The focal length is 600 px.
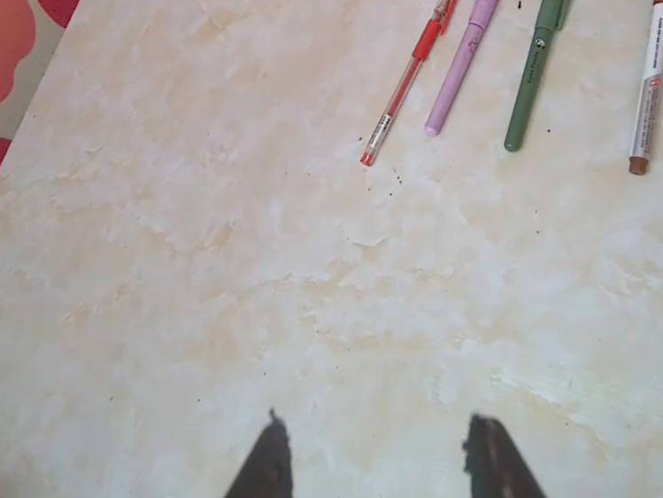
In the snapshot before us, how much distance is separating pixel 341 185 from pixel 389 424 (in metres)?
0.155

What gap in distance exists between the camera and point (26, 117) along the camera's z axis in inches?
28.01

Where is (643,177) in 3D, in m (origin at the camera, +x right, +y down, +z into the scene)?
(0.180, -0.039, 0.328)

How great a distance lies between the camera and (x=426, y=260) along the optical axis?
39.5cm

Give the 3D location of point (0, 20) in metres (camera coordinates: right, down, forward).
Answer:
(-0.403, -0.264, 0.720)

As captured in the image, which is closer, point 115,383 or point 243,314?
point 243,314

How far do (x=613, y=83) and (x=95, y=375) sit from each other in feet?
1.506

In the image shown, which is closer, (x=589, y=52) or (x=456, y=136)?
(x=589, y=52)

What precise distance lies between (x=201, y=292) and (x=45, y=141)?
312 mm

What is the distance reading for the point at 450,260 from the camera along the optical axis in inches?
15.18

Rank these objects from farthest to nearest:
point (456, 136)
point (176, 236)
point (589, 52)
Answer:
point (176, 236), point (456, 136), point (589, 52)

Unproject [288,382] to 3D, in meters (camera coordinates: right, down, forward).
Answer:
(-0.027, 0.080, 0.435)

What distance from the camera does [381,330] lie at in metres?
0.404

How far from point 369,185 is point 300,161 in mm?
69

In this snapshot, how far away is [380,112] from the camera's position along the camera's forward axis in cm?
43.8

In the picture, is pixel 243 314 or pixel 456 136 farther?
pixel 243 314

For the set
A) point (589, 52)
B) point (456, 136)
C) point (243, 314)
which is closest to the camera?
point (589, 52)

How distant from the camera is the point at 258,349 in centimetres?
45.6

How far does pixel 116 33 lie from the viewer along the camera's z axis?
65.6 cm

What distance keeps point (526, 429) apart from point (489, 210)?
118 mm

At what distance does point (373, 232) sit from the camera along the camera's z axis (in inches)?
16.56

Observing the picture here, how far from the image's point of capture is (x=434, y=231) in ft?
1.295

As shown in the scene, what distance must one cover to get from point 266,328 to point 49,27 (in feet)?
1.802
